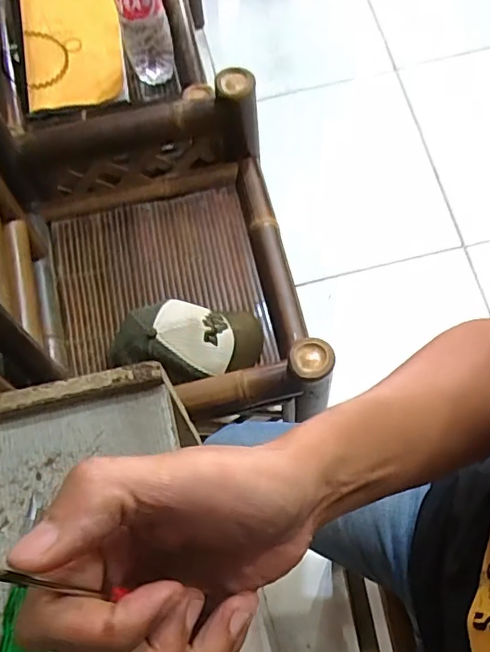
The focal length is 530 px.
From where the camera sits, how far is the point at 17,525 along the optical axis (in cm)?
26.9

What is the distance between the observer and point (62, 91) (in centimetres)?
108.6

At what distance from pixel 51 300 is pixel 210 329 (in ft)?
0.991

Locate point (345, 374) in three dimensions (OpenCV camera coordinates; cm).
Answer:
(26.0, 13.8, 136.8)

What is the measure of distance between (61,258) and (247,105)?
40.6cm

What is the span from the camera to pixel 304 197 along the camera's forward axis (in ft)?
6.616

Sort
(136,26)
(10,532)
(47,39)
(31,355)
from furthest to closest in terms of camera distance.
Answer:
(47,39)
(136,26)
(31,355)
(10,532)

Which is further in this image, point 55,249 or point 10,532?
point 55,249

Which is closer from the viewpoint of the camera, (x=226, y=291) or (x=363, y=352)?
(x=226, y=291)

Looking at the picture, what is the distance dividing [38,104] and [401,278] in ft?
2.714

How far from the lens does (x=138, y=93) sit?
1.130 m

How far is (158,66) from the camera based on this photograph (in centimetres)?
108.8

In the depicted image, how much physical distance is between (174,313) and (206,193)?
0.309m

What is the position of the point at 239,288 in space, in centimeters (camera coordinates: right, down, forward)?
(-0.6, -5.2, 98.4)

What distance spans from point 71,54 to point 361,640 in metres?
1.172

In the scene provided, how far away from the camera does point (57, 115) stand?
3.575 ft

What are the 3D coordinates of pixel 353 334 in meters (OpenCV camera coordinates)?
(0.277, 0.034, 1.358)

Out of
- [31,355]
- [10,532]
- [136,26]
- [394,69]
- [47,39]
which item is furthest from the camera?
[394,69]

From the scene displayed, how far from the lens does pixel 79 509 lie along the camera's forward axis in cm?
14.3

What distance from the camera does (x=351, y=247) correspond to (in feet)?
6.693

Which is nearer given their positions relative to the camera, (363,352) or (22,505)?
(22,505)

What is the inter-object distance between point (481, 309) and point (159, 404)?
4.115 feet

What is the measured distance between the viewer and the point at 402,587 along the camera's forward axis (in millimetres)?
526
